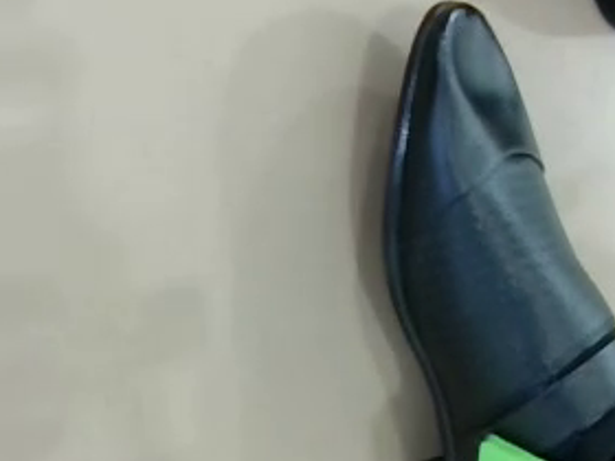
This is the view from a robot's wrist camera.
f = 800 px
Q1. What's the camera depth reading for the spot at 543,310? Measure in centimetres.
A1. 29.1cm from the camera.

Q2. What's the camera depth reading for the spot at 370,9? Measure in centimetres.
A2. 33.4cm from the camera.

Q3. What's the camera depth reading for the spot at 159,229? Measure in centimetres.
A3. 30.5cm from the camera.

